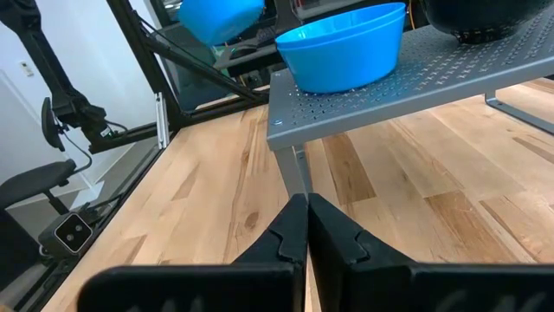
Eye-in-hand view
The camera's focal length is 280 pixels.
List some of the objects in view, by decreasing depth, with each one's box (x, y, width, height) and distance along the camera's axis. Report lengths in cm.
black office chair: [0, 98, 92, 117], 133.4 cm
gray metal shelf rack: [267, 6, 287, 190], 24.1 cm

